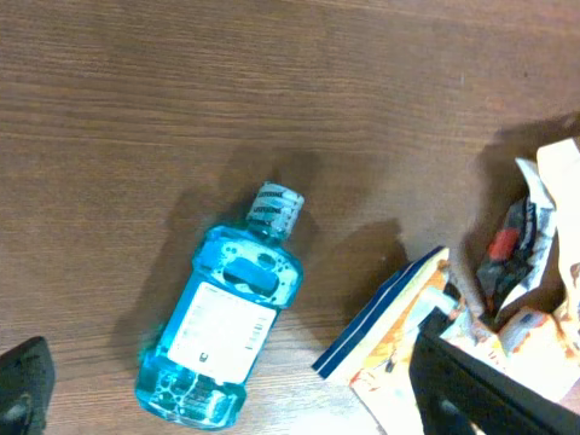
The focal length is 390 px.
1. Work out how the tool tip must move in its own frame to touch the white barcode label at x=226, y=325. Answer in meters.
left: 0.005 m, down: 0.106 m, forward: 0.132 m
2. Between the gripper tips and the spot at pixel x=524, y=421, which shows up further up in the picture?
the gripper tips
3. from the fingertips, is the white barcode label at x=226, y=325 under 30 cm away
yes
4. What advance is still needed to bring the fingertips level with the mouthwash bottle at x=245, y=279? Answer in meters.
0.145 m
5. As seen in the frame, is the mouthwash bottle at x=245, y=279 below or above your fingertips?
above
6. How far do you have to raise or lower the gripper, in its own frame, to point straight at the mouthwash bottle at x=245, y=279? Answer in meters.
down: 0.078 m
